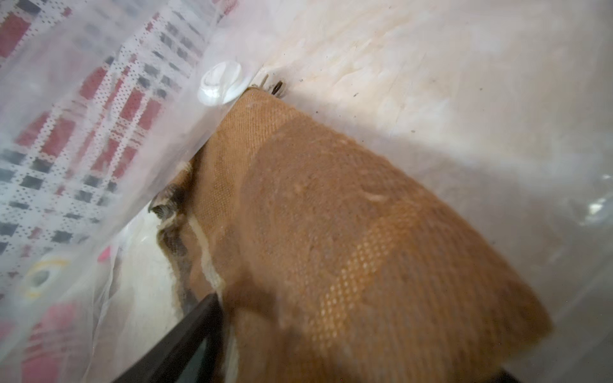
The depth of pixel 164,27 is 0.505 metres.
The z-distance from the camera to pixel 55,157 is 0.398 metres.
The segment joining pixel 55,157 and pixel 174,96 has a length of 0.252 metres.
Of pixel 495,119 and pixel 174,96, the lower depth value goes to pixel 495,119.
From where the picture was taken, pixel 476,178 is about 0.100 metres away.
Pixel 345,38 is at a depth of 0.197 metres.
